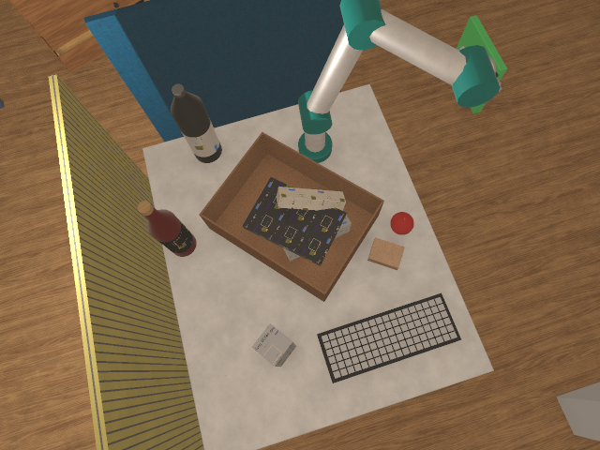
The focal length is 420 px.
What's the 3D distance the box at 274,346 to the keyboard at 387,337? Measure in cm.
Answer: ~33.3 centimetres
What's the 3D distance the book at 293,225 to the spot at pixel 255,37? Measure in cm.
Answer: ~69.9 centimetres
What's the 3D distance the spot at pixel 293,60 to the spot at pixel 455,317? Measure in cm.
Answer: ~105.6 centimetres
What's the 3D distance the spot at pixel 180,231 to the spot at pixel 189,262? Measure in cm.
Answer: ~15.6 centimetres
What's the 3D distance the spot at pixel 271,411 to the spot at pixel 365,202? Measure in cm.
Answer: ~61.2 centimetres
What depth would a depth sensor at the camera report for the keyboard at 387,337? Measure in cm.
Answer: ~111.9 centimetres
